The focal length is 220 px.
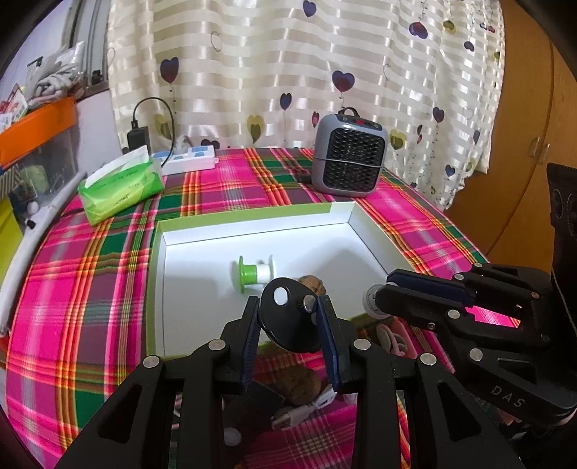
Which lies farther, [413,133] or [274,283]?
[413,133]

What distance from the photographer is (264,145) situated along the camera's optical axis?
0.517 meters

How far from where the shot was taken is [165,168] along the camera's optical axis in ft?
1.140

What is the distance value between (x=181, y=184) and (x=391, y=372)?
0.376 metres

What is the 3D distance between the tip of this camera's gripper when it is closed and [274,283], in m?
0.019

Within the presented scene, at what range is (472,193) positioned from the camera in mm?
728

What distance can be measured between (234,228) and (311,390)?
0.182m

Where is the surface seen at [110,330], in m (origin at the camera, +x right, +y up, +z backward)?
(-0.161, -0.077, -0.142)

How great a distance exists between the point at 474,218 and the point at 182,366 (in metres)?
1.135

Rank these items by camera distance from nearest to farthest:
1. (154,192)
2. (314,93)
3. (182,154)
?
1. (154,192)
2. (182,154)
3. (314,93)

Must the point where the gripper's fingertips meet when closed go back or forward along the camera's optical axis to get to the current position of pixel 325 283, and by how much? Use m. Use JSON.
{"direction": "forward", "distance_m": 0.089}

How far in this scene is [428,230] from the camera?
1.087 ft

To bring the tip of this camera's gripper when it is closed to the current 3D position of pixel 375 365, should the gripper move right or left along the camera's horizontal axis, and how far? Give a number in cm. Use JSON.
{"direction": "right", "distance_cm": 3.0}

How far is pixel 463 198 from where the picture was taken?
2.542 ft

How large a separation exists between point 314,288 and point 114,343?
18.6 centimetres

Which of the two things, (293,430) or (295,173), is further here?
(295,173)

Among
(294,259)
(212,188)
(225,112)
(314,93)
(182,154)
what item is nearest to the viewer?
(294,259)

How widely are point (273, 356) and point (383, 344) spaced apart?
94 mm

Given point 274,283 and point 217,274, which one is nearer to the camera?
point 274,283

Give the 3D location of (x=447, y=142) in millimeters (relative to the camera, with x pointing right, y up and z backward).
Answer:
(631, 408, -647)

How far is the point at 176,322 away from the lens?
164 mm

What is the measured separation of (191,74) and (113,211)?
12.94 inches

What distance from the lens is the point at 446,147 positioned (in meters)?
0.662

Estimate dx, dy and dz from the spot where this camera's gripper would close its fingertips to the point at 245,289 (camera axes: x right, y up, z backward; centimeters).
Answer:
(-4.0, -0.6, -7.0)

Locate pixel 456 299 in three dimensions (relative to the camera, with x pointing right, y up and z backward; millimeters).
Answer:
(99, -32, -101)

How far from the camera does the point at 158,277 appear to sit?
0.177 meters

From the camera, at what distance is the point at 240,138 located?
1.626 feet
